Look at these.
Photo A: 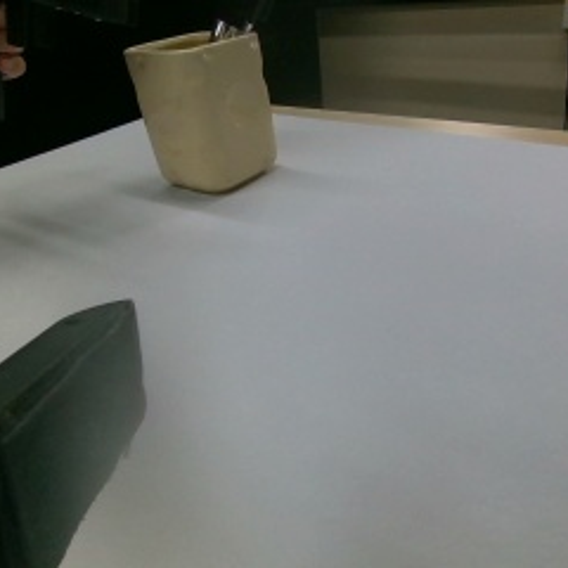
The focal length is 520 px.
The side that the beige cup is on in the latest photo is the left.
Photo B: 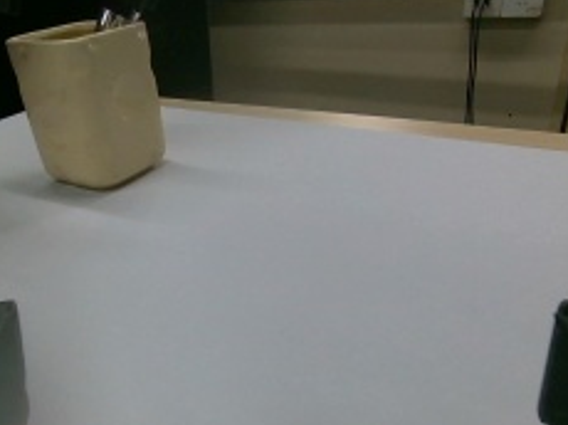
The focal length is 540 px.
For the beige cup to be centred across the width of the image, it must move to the right.
